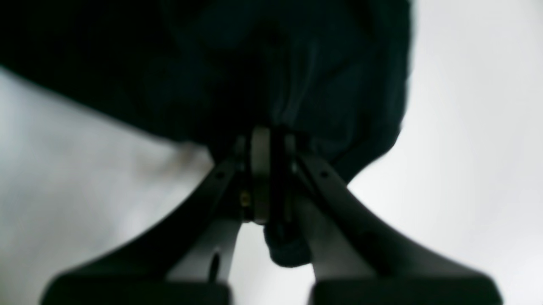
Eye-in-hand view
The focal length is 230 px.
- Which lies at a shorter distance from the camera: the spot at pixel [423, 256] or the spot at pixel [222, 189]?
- The spot at pixel [423, 256].
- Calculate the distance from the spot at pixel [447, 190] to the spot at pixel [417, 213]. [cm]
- 4.2 cm.
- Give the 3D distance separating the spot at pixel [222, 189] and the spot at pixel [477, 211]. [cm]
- 28.5 cm.
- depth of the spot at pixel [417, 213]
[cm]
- 22.1 cm.
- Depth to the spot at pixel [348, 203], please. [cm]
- 6.8 cm.
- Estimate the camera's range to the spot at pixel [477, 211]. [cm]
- 23.8 cm.
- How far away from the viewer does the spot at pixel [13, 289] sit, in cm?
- 14.2 cm.
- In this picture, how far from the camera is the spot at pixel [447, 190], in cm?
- 23.0 cm.
